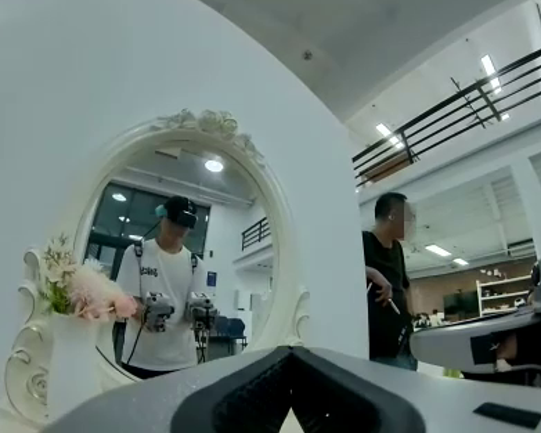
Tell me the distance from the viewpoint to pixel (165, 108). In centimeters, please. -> Maybe 47.8 cm.
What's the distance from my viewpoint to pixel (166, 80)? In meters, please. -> 0.509 m or so.
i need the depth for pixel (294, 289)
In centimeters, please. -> I'd say 49.2 cm.
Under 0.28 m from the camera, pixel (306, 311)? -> no
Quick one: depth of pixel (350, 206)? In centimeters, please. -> About 80.7 cm.
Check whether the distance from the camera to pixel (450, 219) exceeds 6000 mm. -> no
